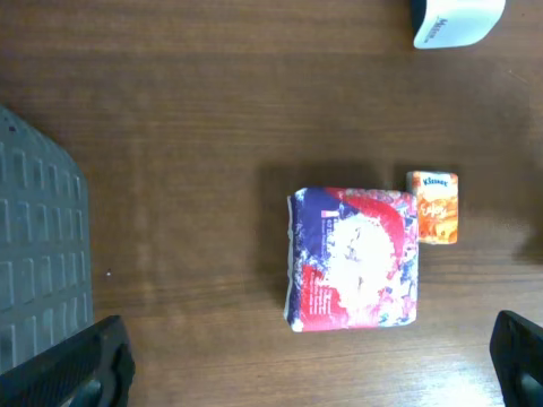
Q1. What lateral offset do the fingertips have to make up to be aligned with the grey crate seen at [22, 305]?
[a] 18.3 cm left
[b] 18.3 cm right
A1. a

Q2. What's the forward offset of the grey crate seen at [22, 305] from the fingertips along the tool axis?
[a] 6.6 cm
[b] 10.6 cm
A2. b

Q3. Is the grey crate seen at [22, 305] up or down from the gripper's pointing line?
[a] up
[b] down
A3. b

